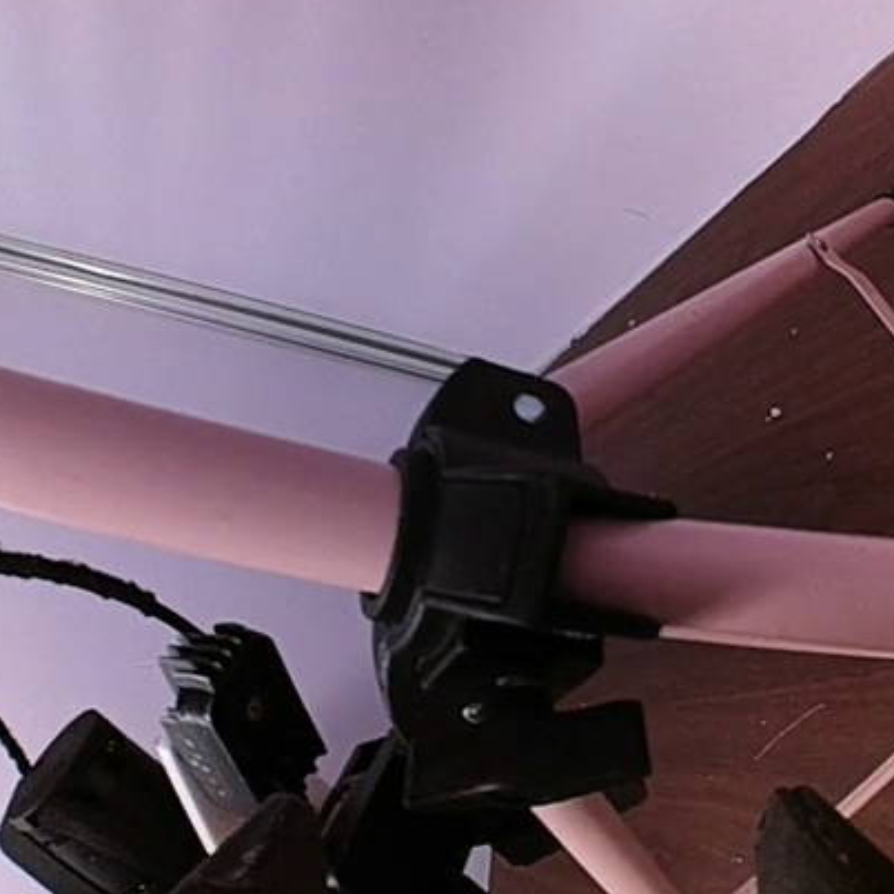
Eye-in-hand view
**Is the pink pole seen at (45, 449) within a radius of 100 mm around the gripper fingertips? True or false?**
true

